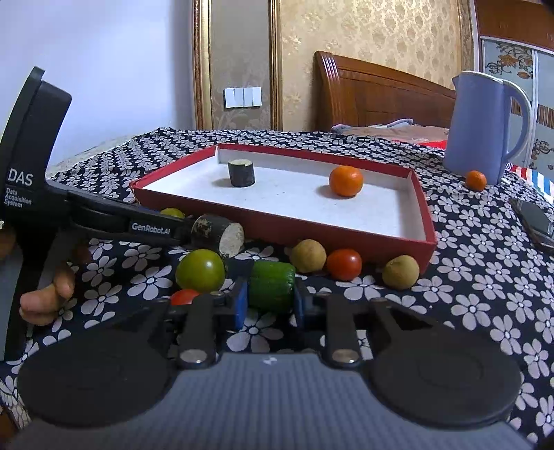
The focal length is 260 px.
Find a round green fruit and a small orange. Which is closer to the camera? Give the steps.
Round green fruit: pixel (200, 271), depth ≈ 16.0 cm
Small orange: pixel (345, 178), depth ≈ 30.1 cm
Comparison: 16.0 < 30.1
Closer: round green fruit
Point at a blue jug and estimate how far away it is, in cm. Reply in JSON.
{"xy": [480, 132], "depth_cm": 37.2}
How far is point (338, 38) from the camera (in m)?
1.177
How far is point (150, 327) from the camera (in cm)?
6.7
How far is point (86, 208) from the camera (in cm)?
11.4
